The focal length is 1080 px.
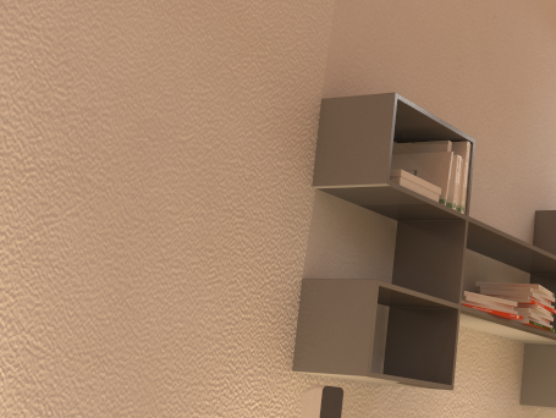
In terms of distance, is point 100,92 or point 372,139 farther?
point 372,139

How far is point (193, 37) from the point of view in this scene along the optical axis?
9.01ft

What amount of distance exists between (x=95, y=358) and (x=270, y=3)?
1.10 m

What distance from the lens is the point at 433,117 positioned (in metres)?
3.17

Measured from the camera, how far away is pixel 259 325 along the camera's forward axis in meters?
2.92

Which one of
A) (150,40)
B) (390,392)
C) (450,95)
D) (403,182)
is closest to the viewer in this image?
(150,40)

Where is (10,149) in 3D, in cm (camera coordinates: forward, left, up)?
(230, 54, 12)

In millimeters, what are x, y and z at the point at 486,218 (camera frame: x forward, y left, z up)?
(3980, -775, -32)

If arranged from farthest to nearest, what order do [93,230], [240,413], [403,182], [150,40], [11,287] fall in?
[403,182] → [240,413] → [150,40] → [93,230] → [11,287]

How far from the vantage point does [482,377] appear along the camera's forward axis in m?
3.93

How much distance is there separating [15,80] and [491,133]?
2.16 m

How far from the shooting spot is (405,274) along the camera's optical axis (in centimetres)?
342

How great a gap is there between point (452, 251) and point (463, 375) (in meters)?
0.69

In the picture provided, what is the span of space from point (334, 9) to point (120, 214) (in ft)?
3.46

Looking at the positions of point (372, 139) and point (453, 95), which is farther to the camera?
point (453, 95)

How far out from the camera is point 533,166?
4314mm

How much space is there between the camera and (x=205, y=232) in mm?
2762

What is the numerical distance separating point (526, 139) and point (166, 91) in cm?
203

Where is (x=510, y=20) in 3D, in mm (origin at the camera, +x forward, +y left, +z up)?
(4163, -895, 729)

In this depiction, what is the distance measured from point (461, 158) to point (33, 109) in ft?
4.74

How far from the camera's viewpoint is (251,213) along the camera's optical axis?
114 inches

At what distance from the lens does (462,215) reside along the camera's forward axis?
331 centimetres

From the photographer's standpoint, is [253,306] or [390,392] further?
[390,392]
